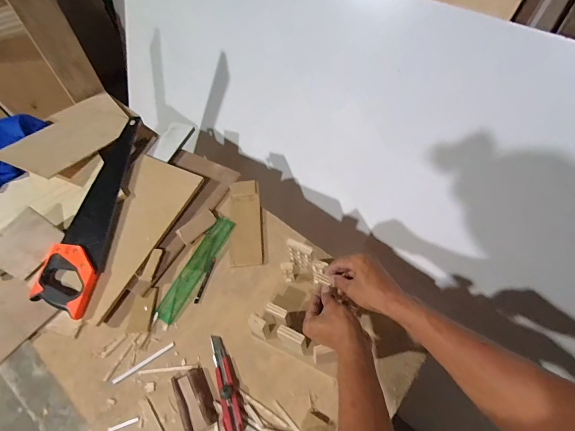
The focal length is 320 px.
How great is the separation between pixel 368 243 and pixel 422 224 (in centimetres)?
18.4

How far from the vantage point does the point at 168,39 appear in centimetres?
127.7

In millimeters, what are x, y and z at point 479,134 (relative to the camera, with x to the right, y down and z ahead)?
(480, -202, 799)

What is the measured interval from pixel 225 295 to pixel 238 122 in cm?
77.4

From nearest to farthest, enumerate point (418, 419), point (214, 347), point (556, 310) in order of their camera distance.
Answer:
1. point (214, 347)
2. point (556, 310)
3. point (418, 419)

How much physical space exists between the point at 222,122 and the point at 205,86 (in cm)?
15.2

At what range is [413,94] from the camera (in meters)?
0.89

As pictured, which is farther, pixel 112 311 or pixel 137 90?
pixel 137 90

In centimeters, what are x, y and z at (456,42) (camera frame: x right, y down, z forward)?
(40.3, -41.3, 76.2)

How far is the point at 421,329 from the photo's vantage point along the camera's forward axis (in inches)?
16.47

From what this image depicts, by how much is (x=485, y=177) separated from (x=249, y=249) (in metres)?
0.64

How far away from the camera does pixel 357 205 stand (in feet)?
3.54

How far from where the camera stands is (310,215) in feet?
3.81

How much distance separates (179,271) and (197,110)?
883 millimetres

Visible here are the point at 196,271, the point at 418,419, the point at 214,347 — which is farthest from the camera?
the point at 418,419

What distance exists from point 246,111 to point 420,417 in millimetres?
1368

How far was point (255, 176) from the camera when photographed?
4.112ft

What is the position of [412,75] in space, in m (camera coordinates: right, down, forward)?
(0.337, -0.378, 0.864)

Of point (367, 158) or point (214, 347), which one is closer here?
point (214, 347)

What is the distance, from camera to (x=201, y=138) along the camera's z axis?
4.562 ft

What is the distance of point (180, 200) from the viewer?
2.568ft

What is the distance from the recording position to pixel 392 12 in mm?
818

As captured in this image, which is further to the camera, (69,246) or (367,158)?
(367,158)
